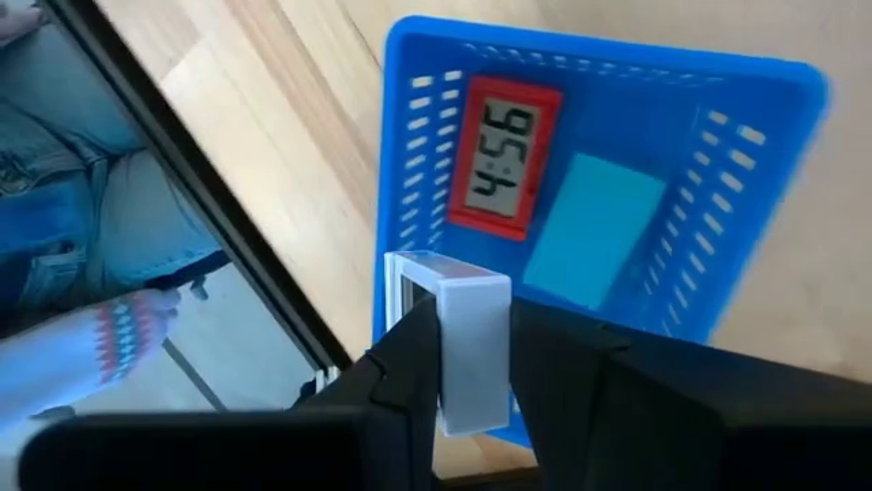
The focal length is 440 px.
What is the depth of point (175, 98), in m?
0.237
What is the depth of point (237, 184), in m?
0.249
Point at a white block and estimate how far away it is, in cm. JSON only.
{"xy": [470, 343], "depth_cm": 9.2}
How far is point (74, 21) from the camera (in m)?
0.231
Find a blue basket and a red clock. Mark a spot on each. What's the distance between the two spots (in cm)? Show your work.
Blue basket: at (763, 164), depth ≈ 11.6 cm
Red clock: at (497, 157), depth ≈ 18.2 cm
Offset in the image plane ≈ 6.3 cm
Depth offset = 18.2 − 11.6 = 6.6 cm
Distance = √(offset in the image plane² + depth offset²) = √(6.3² + 6.6²) = 9.1 cm
